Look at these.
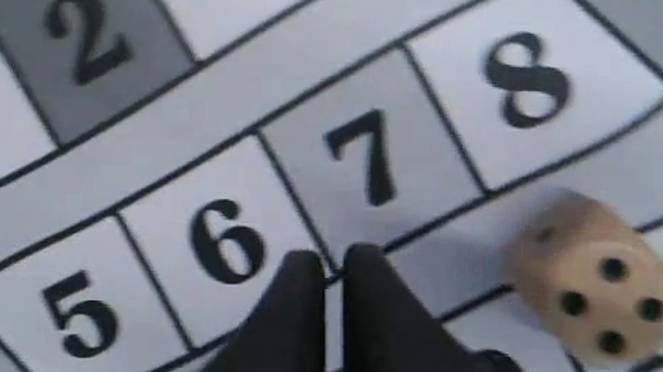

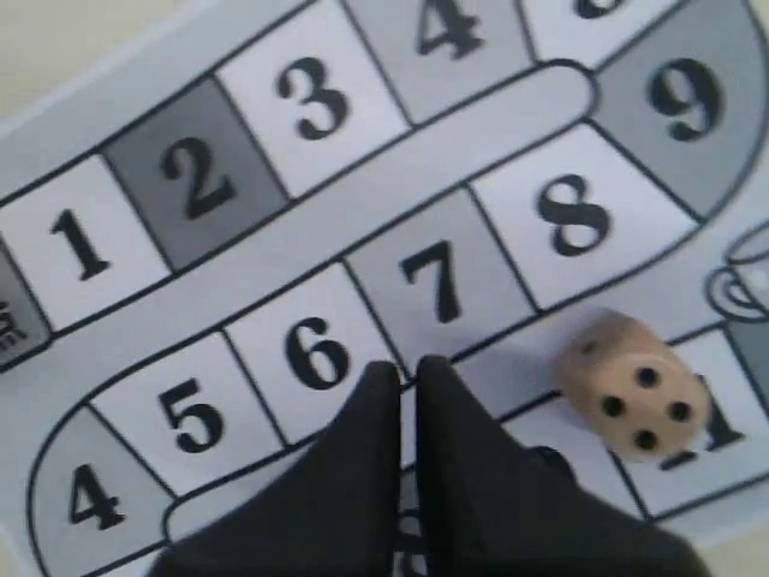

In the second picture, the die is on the right.
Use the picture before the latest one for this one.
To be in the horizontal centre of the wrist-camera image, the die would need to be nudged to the left.
